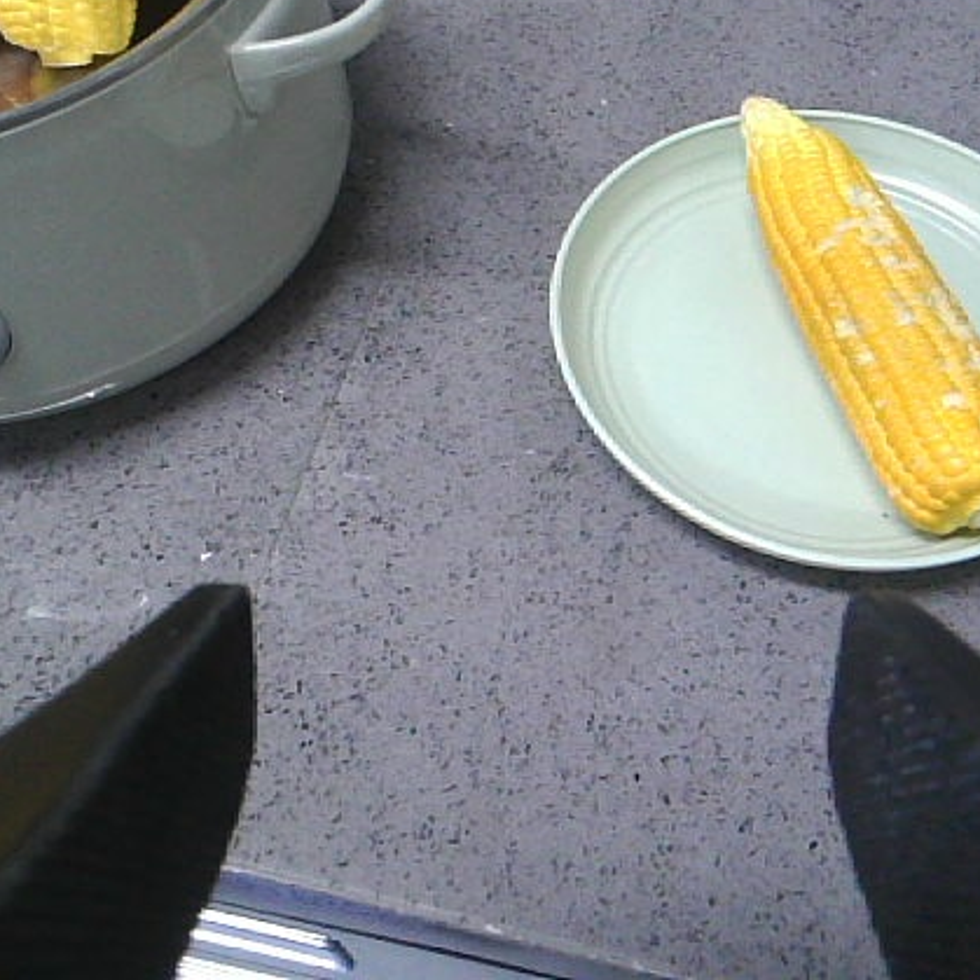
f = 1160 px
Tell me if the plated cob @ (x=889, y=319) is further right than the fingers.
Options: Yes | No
Yes
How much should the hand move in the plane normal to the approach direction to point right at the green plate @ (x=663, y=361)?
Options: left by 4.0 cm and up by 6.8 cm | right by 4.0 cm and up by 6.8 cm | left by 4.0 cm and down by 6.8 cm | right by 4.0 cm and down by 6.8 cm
right by 4.0 cm and down by 6.8 cm
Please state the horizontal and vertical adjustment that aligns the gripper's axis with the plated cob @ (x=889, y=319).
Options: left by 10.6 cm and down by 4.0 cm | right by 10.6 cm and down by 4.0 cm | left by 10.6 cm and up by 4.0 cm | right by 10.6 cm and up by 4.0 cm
right by 10.6 cm and down by 4.0 cm
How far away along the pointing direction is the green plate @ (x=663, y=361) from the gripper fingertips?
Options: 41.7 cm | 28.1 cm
28.1 cm
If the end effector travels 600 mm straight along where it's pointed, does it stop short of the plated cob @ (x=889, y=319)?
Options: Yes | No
No
